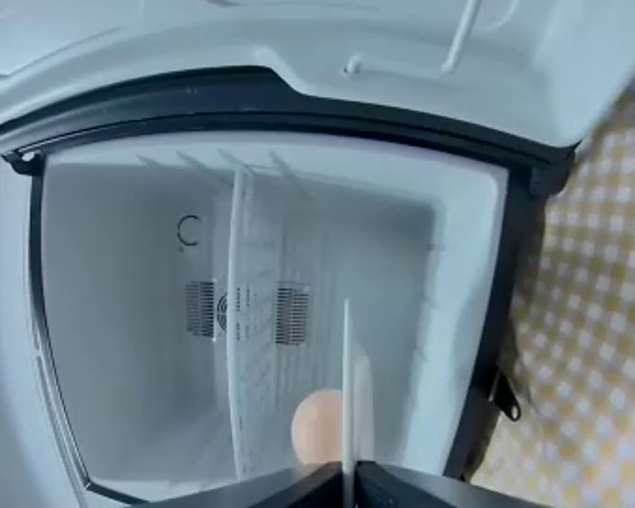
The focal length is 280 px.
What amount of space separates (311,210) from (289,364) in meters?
0.236

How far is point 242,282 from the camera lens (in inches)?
10.73

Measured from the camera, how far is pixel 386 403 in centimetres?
39.1

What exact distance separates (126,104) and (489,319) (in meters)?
0.299

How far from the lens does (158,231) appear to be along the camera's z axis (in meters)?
0.410

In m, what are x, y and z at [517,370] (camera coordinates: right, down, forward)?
(0.170, 0.091, 0.190)

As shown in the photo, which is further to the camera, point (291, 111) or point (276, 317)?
point (276, 317)

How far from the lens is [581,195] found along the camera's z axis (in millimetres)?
158

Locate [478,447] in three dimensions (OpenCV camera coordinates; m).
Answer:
(0.161, 0.187, 0.210)

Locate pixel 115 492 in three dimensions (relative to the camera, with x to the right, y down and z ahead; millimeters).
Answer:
(-262, 267, 231)

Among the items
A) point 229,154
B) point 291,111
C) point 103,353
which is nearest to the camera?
point 291,111

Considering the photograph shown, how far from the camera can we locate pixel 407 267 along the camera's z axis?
400 mm

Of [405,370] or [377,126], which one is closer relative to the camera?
[377,126]

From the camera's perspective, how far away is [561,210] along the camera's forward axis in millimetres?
178

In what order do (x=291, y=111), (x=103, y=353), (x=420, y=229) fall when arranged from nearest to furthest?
(x=291, y=111) → (x=103, y=353) → (x=420, y=229)

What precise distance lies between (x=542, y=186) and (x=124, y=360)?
493mm

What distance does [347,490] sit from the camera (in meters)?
0.079

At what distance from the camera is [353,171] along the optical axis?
252 millimetres

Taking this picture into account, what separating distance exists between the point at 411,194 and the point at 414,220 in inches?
3.88

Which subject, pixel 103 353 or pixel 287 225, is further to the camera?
pixel 287 225

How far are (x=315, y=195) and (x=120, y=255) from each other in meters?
0.258

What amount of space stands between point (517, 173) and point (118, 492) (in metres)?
0.528

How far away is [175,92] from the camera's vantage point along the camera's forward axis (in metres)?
0.158
